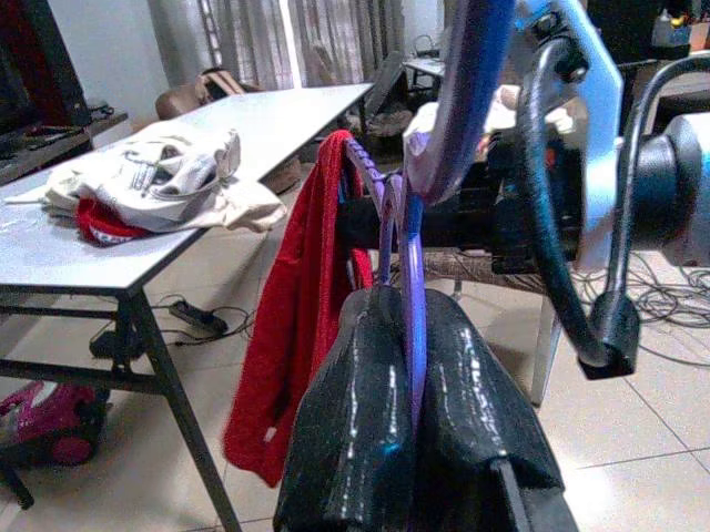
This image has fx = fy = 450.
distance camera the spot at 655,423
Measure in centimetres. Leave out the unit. 106.7
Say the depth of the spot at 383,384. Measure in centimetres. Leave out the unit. 6.2
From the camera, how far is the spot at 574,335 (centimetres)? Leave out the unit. 9.2
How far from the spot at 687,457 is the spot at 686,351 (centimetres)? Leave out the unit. 35.9
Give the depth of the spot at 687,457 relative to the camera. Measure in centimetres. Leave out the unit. 99.1
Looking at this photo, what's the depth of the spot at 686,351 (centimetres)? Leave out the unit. 124.2
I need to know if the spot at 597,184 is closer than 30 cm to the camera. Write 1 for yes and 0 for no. 1
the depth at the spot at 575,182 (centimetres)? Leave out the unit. 16.2
